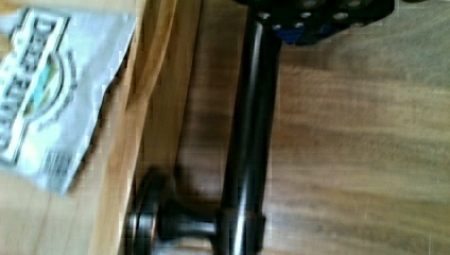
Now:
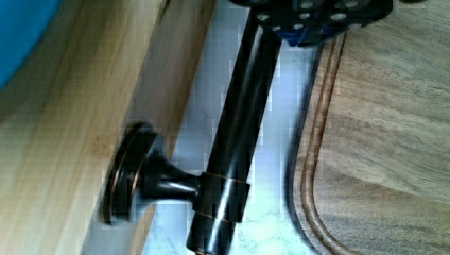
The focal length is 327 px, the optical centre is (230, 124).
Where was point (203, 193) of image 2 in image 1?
moved
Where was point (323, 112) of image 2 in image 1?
hidden
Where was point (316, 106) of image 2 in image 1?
hidden
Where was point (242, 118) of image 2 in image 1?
moved
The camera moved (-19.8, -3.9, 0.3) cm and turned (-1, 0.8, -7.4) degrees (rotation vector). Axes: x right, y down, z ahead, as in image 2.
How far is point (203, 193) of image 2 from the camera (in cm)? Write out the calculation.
Same point in image 1: it moved, so can't triangulate
Depth ≈ 14.3 cm
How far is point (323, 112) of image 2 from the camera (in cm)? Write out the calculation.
Same point in image 1: hidden, so can't triangulate
Depth ≈ 24.4 cm
